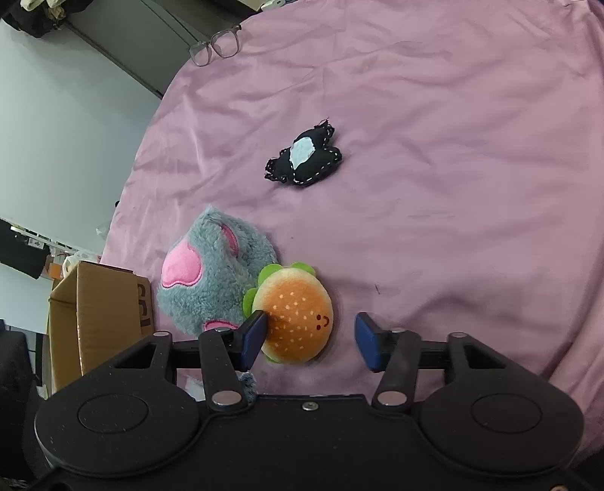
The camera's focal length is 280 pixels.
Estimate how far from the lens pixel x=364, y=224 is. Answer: 181 millimeters
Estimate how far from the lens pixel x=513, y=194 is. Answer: 136 millimeters
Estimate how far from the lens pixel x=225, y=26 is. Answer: 486 millimeters
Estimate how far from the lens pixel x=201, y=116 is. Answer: 331 millimeters
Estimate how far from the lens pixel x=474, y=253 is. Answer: 140 millimeters
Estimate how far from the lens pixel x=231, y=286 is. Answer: 152 millimeters
